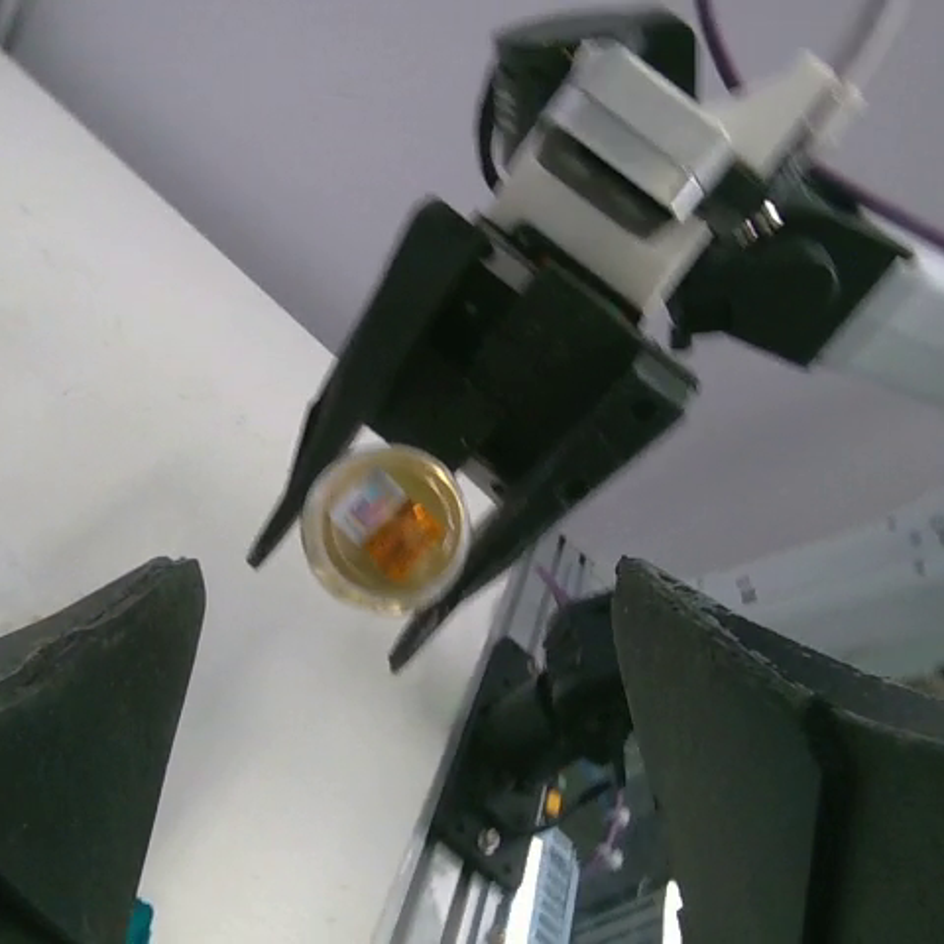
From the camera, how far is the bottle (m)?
I'd estimate 0.196 meters.
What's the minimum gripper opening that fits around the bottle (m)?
Probably around 0.043 meters.
